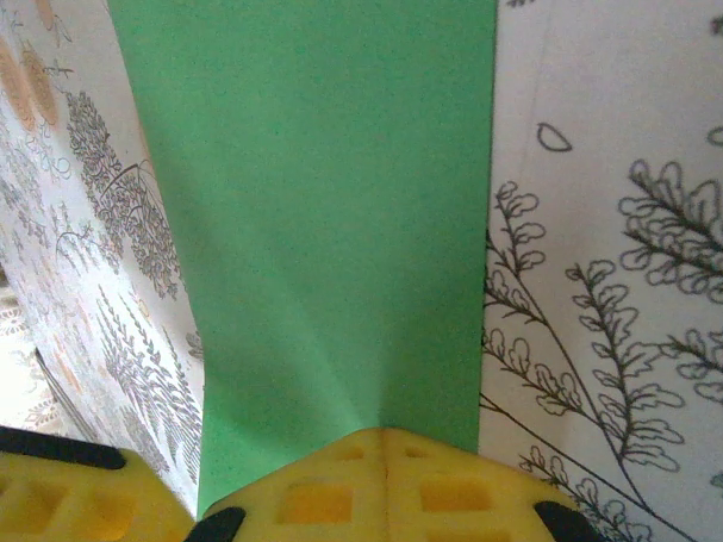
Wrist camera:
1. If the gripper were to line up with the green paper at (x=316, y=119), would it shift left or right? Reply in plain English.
The lateral correction needed for the green paper at (x=316, y=119) is to the left.
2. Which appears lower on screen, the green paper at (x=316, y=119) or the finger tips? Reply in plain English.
The finger tips are lower in the photo.
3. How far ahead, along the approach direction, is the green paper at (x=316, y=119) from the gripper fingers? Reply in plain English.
The along-axis distance from the fingertips to the green paper at (x=316, y=119) works out to 0.8 centimetres.
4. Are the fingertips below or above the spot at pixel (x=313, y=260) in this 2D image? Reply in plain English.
The fingertips appear below the spot at pixel (x=313, y=260) in the 2D image.
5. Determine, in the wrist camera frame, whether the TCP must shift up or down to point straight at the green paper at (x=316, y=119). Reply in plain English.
To line up on the green paper at (x=316, y=119), the camera view shows the gripper should go up.
